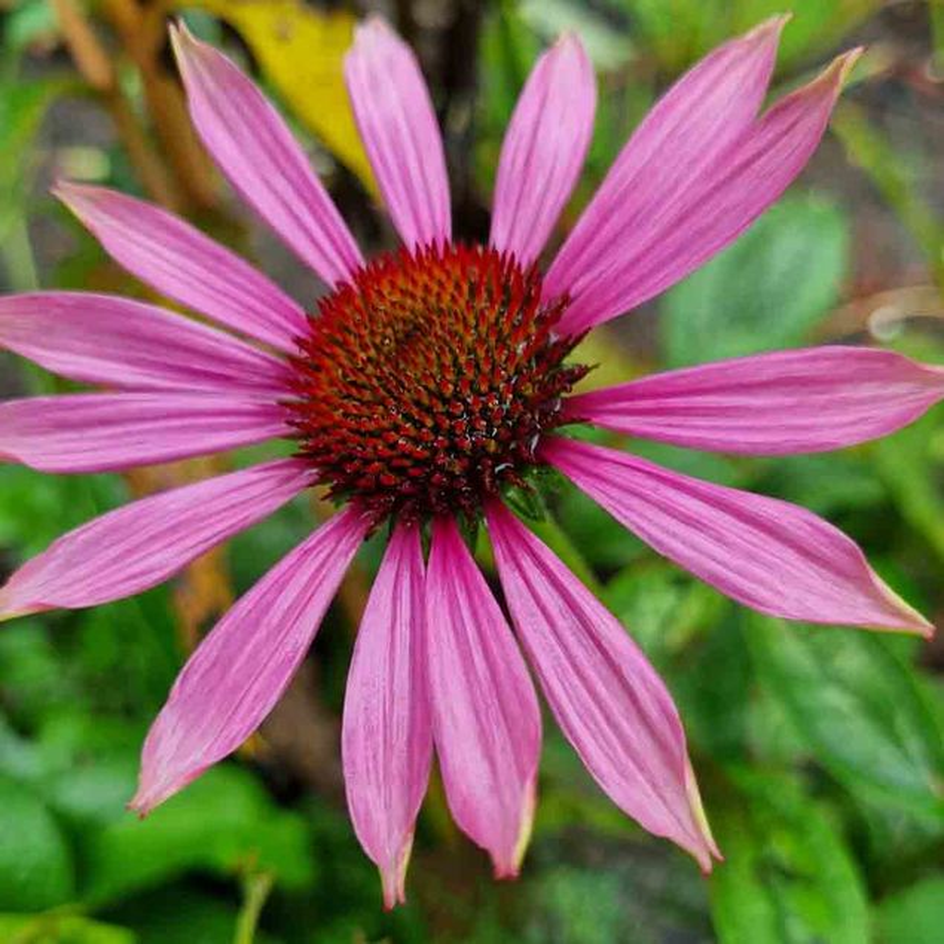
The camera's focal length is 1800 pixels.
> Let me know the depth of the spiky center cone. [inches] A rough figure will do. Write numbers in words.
eight inches
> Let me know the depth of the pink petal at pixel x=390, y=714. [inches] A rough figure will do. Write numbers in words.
seven inches
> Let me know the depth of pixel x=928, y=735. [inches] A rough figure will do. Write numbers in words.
eight inches
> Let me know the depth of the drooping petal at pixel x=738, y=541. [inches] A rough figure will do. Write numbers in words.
seven inches
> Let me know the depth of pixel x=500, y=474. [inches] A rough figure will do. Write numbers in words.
eight inches
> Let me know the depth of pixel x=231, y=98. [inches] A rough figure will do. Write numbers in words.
eight inches
